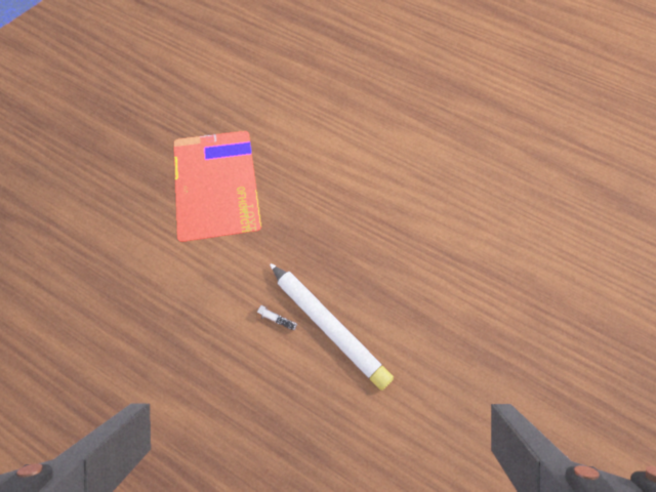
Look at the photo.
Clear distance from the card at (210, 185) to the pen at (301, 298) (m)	0.029
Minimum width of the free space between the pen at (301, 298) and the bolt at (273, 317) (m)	0.008
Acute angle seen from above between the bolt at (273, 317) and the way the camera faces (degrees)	67
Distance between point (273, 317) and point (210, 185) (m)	0.109
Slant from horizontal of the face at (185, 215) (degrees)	0
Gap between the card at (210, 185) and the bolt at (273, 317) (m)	0.054
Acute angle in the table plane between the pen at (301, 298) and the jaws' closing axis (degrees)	46
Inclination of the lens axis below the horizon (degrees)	62
